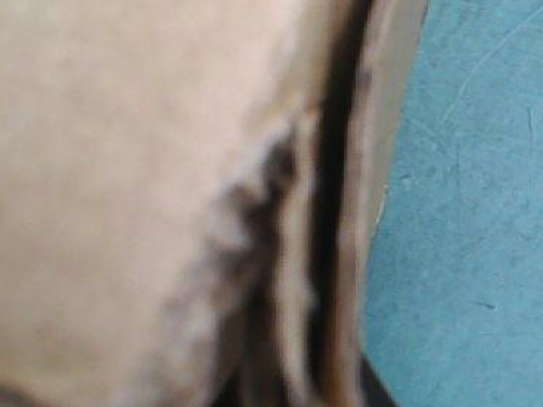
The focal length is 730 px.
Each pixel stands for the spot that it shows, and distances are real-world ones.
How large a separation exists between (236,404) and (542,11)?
0.214 meters

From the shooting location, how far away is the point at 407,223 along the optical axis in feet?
0.795

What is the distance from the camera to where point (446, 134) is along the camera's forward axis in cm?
24.9

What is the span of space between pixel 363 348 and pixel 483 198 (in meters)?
0.064

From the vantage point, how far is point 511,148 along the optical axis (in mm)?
246

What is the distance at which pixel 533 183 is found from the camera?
0.795 feet

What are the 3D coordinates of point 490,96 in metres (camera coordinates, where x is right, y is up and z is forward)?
(0.076, 0.037, 0.252)

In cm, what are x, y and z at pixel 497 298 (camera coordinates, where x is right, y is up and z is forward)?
(7.3, -3.1, 23.3)

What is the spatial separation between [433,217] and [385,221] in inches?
0.62

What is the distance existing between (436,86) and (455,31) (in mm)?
22

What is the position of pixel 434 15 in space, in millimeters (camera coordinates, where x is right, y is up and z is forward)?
(59, 68, 261)

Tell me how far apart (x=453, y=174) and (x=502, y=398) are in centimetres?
7.4

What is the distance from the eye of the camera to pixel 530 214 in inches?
9.44

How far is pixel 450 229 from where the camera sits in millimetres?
241

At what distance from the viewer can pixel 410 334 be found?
233 mm

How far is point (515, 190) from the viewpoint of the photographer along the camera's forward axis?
242 millimetres

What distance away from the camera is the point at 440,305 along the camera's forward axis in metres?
0.234
